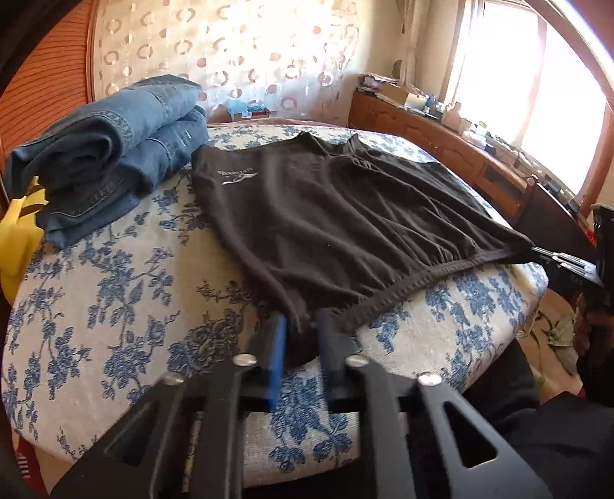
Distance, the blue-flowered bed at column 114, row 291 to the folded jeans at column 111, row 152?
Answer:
Approximately 10.7 cm
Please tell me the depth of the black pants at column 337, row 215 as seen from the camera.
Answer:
Approximately 20.6 cm
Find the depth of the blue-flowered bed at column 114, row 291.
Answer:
Approximately 13.1 cm
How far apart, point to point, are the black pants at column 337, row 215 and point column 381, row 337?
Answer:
Approximately 11.3 cm
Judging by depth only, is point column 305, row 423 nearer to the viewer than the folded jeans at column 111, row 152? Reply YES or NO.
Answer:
YES
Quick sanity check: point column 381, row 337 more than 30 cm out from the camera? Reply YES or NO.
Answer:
NO
